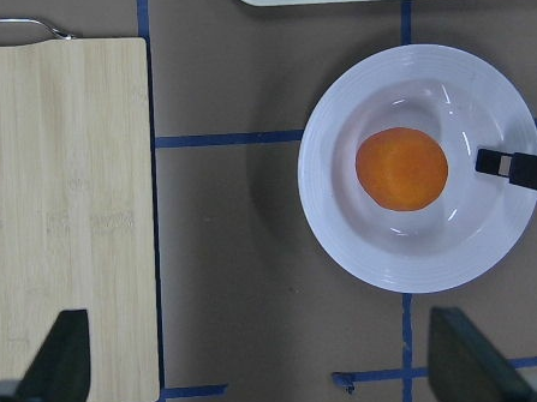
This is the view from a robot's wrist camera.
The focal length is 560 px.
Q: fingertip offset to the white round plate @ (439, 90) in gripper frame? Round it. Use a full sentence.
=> Move the gripper 8 inches right, 2 inches up and 14 inches forward.
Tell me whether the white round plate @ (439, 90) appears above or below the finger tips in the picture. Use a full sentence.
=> In the picture, the white round plate @ (439, 90) is above the finger tips.
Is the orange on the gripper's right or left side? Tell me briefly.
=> Pretty sure it's right.
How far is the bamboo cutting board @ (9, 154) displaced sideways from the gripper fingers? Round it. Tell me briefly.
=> 8 inches left, approximately.
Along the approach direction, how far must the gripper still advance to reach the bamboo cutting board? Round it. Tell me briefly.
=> Around 13 inches to go.
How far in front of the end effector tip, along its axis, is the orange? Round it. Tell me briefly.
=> The orange is 12 inches ahead.
